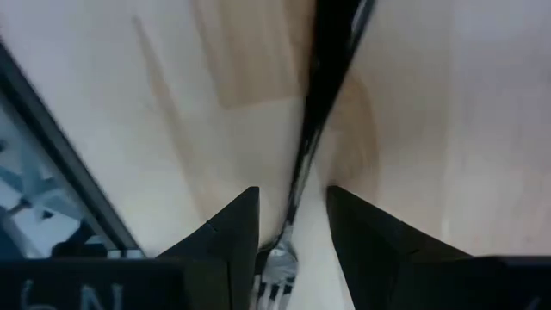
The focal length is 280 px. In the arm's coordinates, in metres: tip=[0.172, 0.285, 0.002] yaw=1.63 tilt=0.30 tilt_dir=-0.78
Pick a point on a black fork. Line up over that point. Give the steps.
Black fork: pixel (300, 186)
Going straight down, the gripper lands at: (302, 197)
Error right in the image ~ -0.002 m
Error up in the image ~ 0.005 m
Image right, in the arm's axes = (cos(yaw), sin(yaw)) = (cos(1.63), sin(1.63)) = (-0.059, 0.998)
Image up, in the arm's axes = (-sin(yaw), cos(yaw)) = (-0.998, -0.059)
Move = error right * image right + error up * image up = -0.002 * (-0.059, 0.998) + 0.005 * (-0.998, -0.059) = (-0.005, -0.002) m
Goal = tip + move = (0.172, 0.285) + (-0.005, -0.002) = (0.167, 0.283) m
Distance to move = sqrt((-0.005)**2 + (-0.002)**2) = 0.005 m
Already lined up (within 0.02 m)? 0.005 < 0.02, so yes
